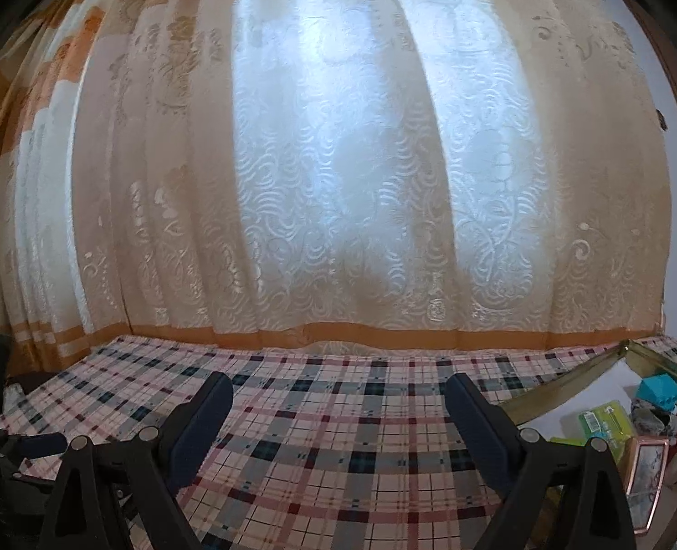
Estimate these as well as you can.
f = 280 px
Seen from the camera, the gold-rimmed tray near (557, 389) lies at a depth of 0.182 meters.
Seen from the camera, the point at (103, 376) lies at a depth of 0.286 meters.
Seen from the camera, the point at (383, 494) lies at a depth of 0.147 meters.
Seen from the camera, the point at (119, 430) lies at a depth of 0.189 meters.
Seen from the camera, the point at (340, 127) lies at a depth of 0.322 meters.
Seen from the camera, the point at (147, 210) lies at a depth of 0.362 meters.
